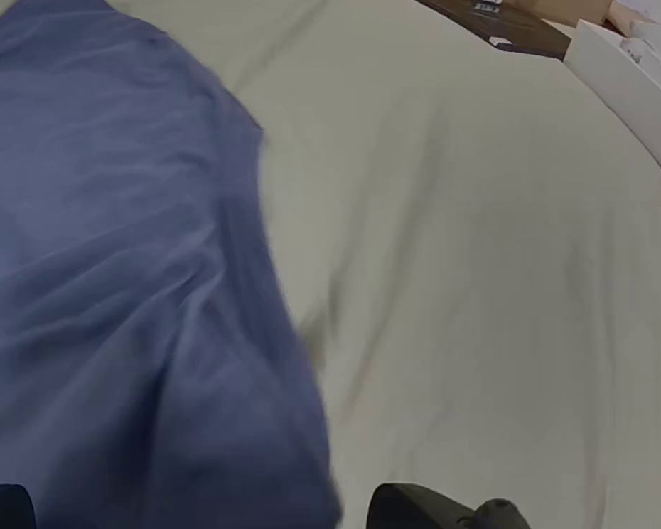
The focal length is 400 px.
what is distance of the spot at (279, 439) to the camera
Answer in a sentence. The camera is separated from the spot at (279, 439) by 13.2 centimetres.
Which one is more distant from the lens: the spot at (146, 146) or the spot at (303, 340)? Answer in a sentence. For the spot at (146, 146) versus the spot at (303, 340), the deeper object is the spot at (146, 146).
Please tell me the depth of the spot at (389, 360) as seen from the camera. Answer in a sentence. The estimated depth of the spot at (389, 360) from the camera is 15.9 centimetres.
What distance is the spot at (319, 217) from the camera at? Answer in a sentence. From the lens, the spot at (319, 217) is about 19.3 centimetres away.
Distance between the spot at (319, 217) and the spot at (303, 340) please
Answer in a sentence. From the spot at (319, 217) to the spot at (303, 340) it is 6.4 centimetres.
